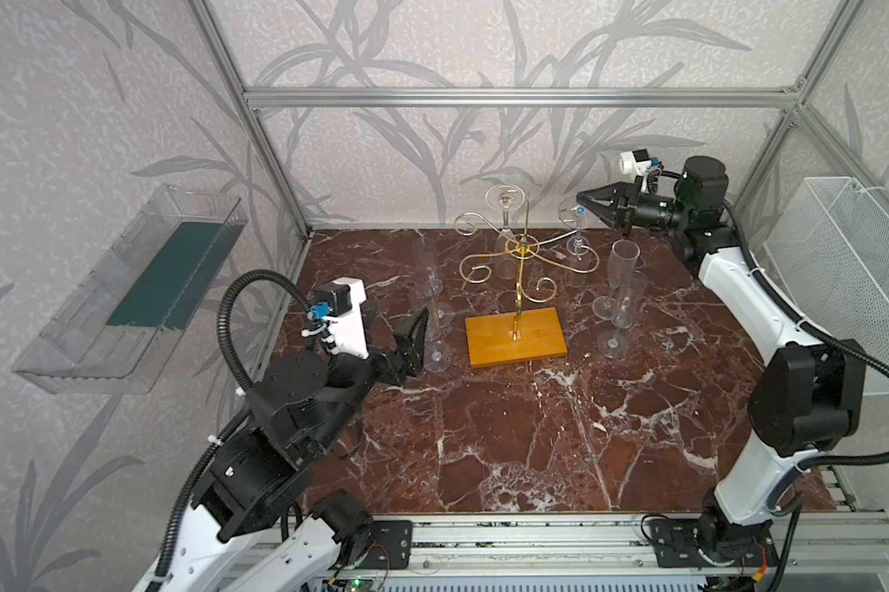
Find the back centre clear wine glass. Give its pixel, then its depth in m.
(504, 198), 0.812 m
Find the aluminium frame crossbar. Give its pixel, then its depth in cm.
(756, 96), 96.0 cm
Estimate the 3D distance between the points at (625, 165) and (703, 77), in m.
0.377
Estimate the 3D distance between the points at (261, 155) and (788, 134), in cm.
122.5
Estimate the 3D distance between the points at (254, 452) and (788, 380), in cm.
55.5
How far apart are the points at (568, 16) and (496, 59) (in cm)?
16.1
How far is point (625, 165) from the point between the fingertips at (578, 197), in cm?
9.7
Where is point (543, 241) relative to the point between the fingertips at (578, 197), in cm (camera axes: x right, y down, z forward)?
-6.1, 7.7, 0.1
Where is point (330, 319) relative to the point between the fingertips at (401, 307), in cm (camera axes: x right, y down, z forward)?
-5.2, 0.2, -12.5
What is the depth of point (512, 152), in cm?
110.8
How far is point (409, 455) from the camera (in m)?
0.852
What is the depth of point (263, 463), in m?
0.434
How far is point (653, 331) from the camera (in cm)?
102.8
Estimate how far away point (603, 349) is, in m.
0.994
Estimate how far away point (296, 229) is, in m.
1.236
